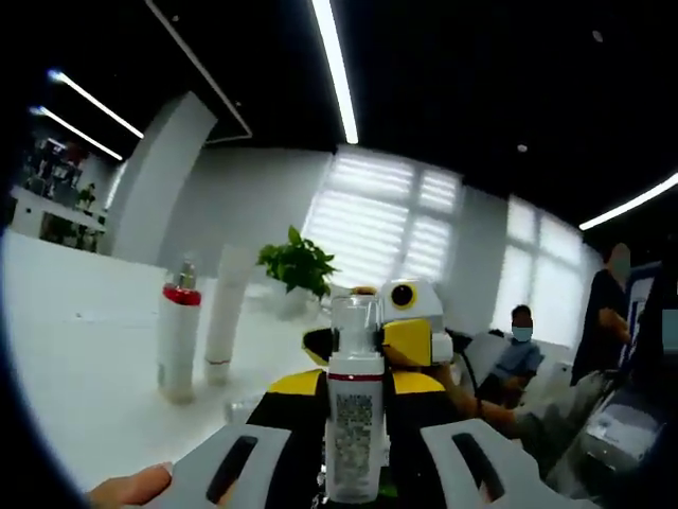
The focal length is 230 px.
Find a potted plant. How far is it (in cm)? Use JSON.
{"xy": [298, 264], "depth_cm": 94.8}
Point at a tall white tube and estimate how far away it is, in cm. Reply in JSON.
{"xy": [238, 260], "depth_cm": 25.9}
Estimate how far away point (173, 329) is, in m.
0.161
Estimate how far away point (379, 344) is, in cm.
10.8
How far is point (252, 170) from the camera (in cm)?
277.1
